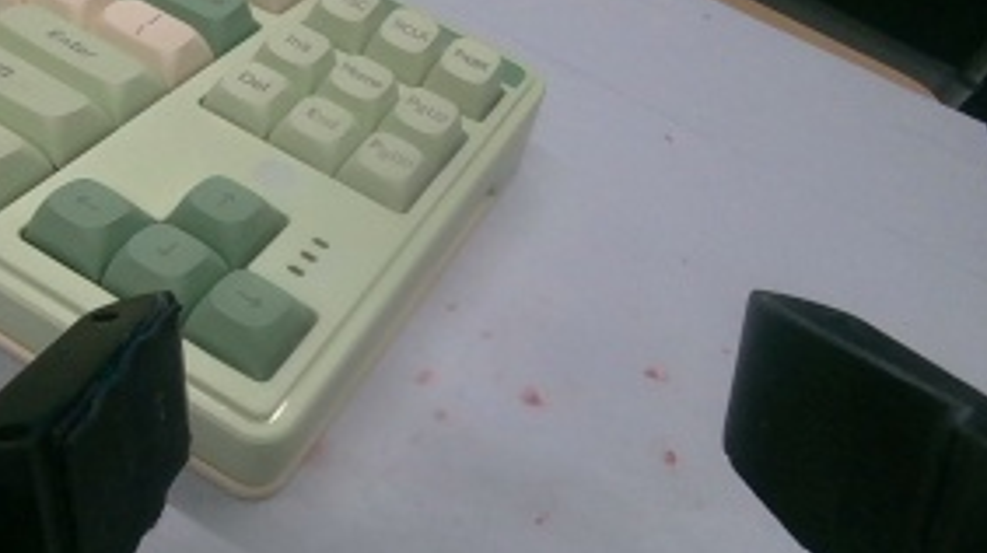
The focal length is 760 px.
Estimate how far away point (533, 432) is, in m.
0.178
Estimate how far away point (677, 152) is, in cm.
28.5
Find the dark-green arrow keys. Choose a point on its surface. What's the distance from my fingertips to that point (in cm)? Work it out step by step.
Where the fingertips would meet: at (457, 373), depth ≈ 11.2 cm
Dark-green arrow keys: at (173, 253), depth ≈ 14.4 cm
Ahead = object depth − fingertip depth = 14.4 − 11.2 = 3.2 cm
Right of the fingertips ≈ -5.1 cm
Down from the fingertips ≈ -2.0 cm
Straight-line distance = √(ahead² + right² + down²) = √(3.2² + (-5.1)² + (-2.0)²) = 6.3 cm
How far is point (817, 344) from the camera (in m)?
0.084
